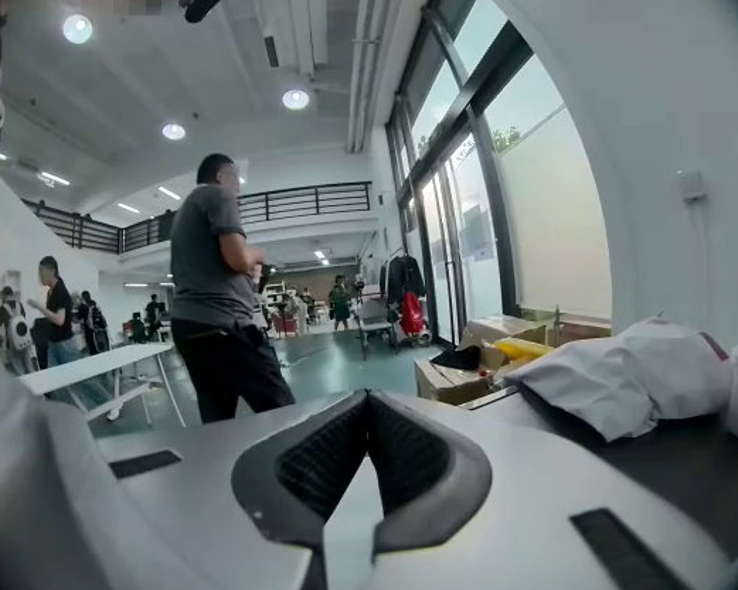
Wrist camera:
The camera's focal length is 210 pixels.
camera-nearest of the surface at (513,336) and the surface at (541,244)	the surface at (513,336)
the surface at (415,255) depth from viewpoint	358.5 cm
more distant of the surface at (357,239) / the surface at (558,218)	the surface at (357,239)
